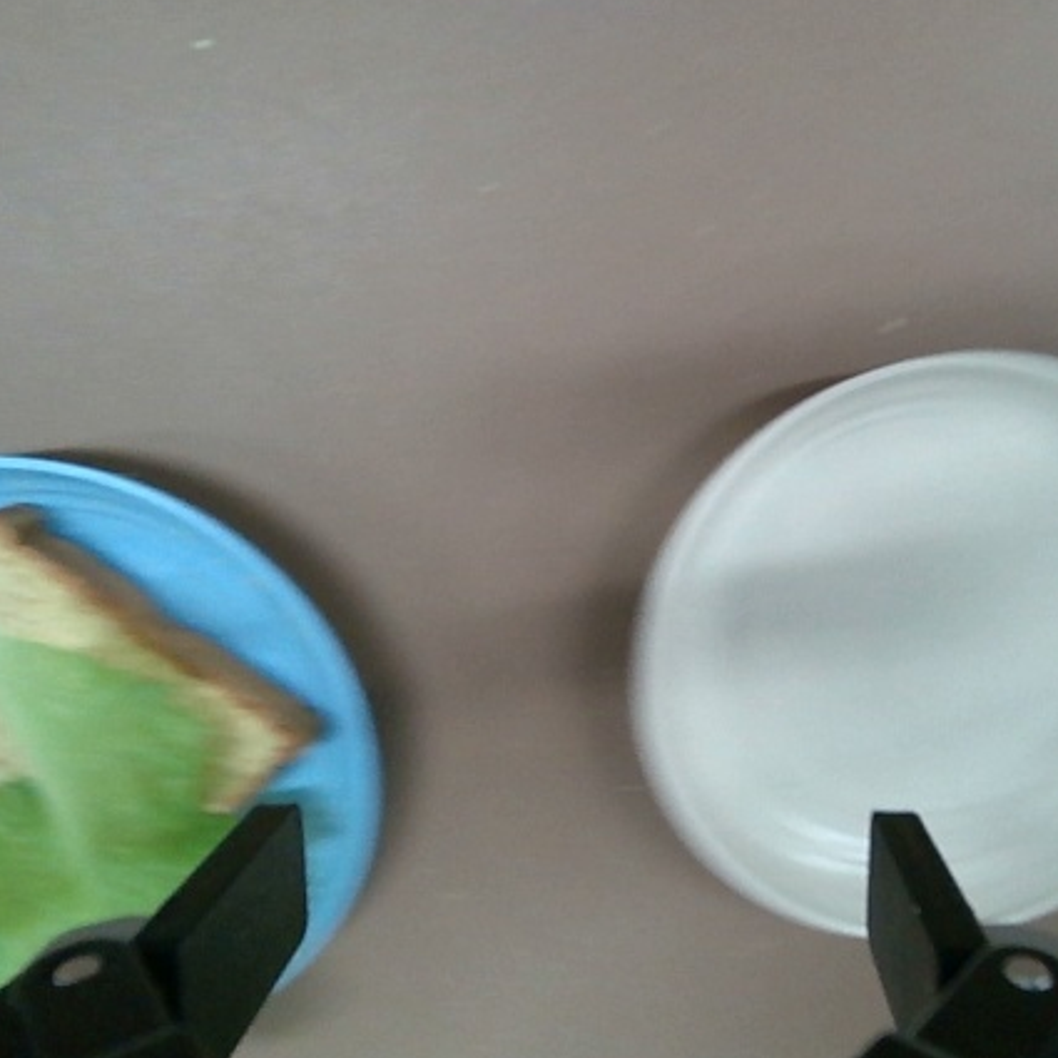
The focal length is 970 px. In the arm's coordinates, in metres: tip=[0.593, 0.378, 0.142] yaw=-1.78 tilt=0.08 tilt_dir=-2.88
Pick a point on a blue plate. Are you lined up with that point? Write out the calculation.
Blue plate: pixel (197, 571)
Where the gripper would land: (604, 581)
Error right in the image ≈ -0.122 m
Error up in the image ≈ 0.010 m
Image right, in the arm's axes = (cos(yaw), sin(yaw)) = (cos(-1.78), sin(-1.78)) = (-0.208, -0.978)
Image up, in the arm's axes = (-sin(yaw), cos(yaw)) = (0.978, -0.208)
Move = error right × image right + error up × image up = -0.122 × (-0.208, -0.978) + 0.010 × (0.978, -0.208) = (0.035, 0.117) m
Target = tip + move = (0.593, 0.378) + (0.035, 0.117) = (0.628, 0.495) m
Length of the move = √(0.035² + 0.117²) = 0.122 m
Lined up (within 0.02 m)? 0.122 ≥ 0.02, so no
